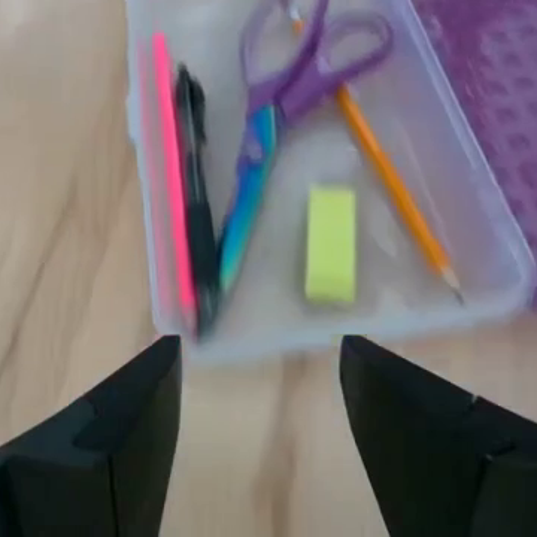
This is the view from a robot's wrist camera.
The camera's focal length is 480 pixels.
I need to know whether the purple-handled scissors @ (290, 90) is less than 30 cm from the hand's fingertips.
Yes.

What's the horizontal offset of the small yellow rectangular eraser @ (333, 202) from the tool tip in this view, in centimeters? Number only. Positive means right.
+4.1

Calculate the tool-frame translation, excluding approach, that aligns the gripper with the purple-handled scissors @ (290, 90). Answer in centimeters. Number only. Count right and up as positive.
(+2.5, +5.6)

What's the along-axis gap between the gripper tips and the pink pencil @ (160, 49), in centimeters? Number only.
18.6

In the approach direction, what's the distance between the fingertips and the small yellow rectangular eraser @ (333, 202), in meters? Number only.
0.110

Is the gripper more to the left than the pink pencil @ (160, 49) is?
No.

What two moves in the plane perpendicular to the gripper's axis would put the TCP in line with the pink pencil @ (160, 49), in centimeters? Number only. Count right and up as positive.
(-4.0, +7.6)

